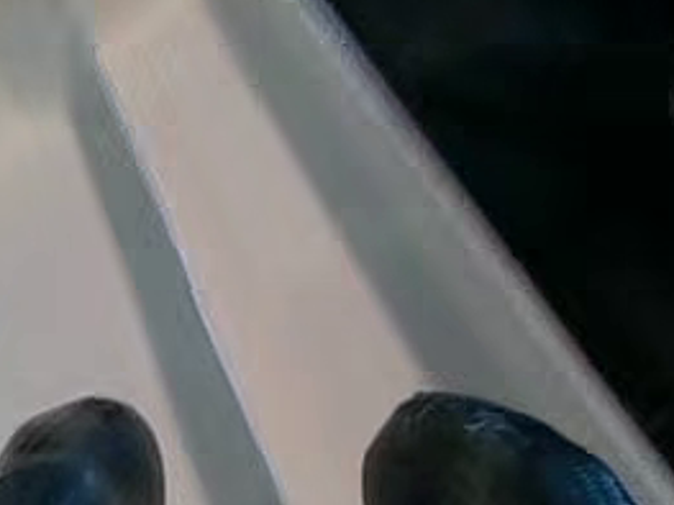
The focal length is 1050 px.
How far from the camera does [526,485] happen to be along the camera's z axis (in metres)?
0.07

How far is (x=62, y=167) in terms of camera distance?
0.829 feet

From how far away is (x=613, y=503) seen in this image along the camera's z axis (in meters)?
0.07

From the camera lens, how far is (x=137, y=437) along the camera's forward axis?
93 mm

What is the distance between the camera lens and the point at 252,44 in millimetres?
266

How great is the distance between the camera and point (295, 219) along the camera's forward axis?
21.7 cm
